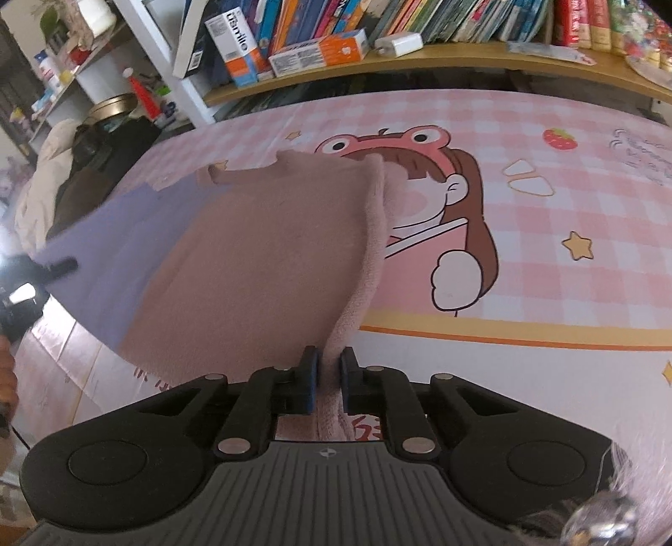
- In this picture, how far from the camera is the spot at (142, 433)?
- 55 millimeters
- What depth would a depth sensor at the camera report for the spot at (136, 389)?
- 218 millimeters
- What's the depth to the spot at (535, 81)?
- 384 millimeters
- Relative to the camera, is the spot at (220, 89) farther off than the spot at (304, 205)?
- Yes
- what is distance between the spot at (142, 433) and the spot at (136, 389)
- 210 millimeters
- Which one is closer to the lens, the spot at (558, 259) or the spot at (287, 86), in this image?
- The spot at (558, 259)
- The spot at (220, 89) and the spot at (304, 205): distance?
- 475 millimeters
